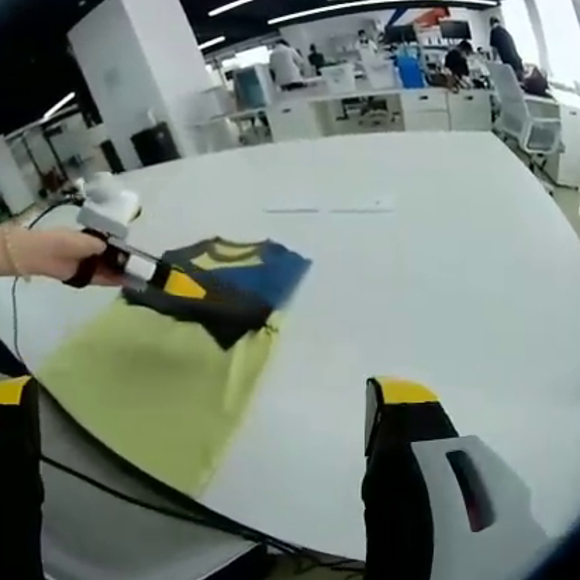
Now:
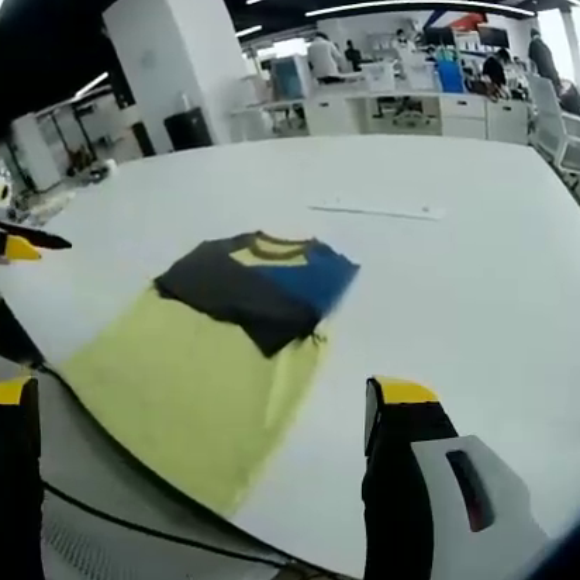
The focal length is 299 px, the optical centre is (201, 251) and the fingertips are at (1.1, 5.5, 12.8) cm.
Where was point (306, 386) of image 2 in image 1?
[259, 373]
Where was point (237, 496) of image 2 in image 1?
[203, 477]
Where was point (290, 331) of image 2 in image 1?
[245, 325]
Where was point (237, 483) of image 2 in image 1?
[201, 466]
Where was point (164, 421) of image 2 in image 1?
[133, 414]
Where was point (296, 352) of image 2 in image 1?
[250, 343]
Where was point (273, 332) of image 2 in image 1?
[230, 327]
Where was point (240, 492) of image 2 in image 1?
[204, 473]
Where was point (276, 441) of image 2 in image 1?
[235, 425]
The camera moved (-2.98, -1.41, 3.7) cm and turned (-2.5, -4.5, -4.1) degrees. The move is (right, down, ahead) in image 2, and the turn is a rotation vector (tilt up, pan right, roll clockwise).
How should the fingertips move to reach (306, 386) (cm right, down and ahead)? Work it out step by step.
In image 1: (259, 373)
Lens distortion: too large to triangulate
Depth by eye ≈ 29.6 cm
Right of the camera ≈ 11.7 cm
Down from the camera ≈ 15.1 cm
Offset = (right, down, depth) - fingertips = (11.7, 15.1, 29.6) - (1.1, 5.5, 12.8) = (10.6, 9.6, 16.8) cm
Between the fingers? no
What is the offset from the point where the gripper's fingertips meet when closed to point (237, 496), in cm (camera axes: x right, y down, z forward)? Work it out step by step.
In image 1: (203, 477)
Lens distortion: too large to triangulate
Depth by eye ≈ 21.3 cm
Right of the camera ≈ 3.4 cm
Down from the camera ≈ 23.4 cm
Offset = (right, down, depth) - fingertips = (3.4, 23.4, 21.3) - (1.1, 5.5, 12.8) = (2.3, 17.9, 8.5) cm
Between the fingers? no
